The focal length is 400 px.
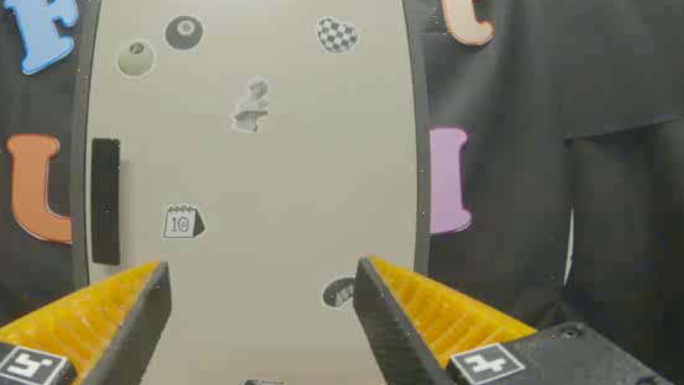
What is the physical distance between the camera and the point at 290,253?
1.326ft

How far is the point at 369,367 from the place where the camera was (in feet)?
1.392

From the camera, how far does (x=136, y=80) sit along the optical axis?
0.365 metres

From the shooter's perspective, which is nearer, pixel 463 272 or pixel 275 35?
pixel 275 35

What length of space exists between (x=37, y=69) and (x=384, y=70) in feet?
3.268

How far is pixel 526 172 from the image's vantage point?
1.068 metres

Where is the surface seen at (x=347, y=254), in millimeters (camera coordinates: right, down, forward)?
(8, 75, 413)

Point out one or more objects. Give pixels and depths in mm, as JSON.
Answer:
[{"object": "dark vertical handle", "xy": [106, 200], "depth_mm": 350}, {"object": "shoe cabinet door", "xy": [252, 165], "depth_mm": 393}]

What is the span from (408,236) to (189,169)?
24.1 centimetres

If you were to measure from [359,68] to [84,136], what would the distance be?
12.23 inches

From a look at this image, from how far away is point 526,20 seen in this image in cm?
97.6

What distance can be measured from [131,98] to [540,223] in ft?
3.563

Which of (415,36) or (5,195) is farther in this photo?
(5,195)

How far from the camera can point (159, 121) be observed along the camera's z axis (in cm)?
37.3

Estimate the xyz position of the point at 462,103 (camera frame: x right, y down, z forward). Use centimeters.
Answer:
(35.2, -27.1, 107.7)

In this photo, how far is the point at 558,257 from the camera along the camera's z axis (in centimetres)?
98.8

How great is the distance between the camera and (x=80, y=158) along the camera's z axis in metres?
0.352
